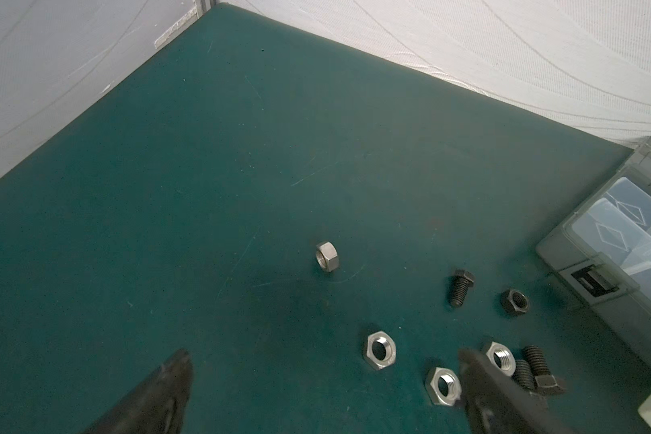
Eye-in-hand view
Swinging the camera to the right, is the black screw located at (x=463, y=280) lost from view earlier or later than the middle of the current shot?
later

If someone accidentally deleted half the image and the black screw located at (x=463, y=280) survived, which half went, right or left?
left

